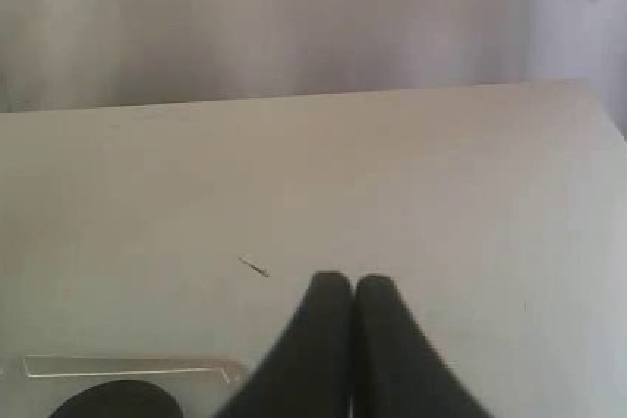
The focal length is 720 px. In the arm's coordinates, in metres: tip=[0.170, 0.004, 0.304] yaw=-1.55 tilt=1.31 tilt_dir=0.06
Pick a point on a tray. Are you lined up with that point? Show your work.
Tray: at (135, 365)
Going straight down, the gripper lands: below the picture
Offset right in the picture ≈ -0.181 m
Offset up in the picture ≈ 0.236 m
Picture right, in the arm's axes = (cos(yaw), sin(yaw)) = (cos(-1.55), sin(-1.55)) = (0.021, -1.000)
Picture up, in the arm's axes = (-sin(yaw), cos(yaw)) = (1.000, 0.021)
Move = offset right × picture right + offset up × picture up = -0.181 × (0.021, -1.000) + 0.236 × (1.000, 0.021) = (0.232, 0.186) m
Goal = tip + move = (0.170, 0.004) + (0.232, 0.186) = (0.402, 0.190) m
Distance to move = √(0.232² + 0.186²) = 0.297 m
Lined up (within 0.02 m)? 0.297 ≥ 0.02, so no
